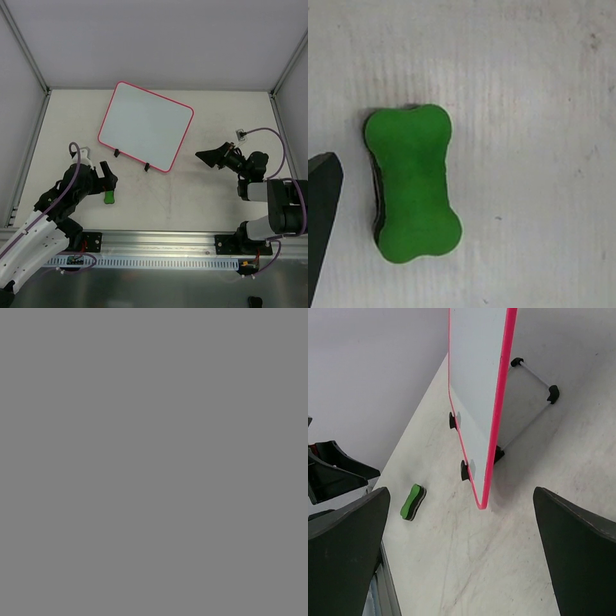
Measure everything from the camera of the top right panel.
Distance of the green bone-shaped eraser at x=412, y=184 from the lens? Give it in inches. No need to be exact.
About 9 inches.
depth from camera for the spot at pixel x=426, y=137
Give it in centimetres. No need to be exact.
About 23 centimetres.
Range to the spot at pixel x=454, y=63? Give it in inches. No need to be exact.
About 10 inches.
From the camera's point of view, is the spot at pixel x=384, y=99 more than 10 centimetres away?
Yep.
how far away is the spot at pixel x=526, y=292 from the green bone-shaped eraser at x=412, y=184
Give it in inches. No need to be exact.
About 4 inches.
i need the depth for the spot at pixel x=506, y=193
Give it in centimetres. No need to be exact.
About 27 centimetres.
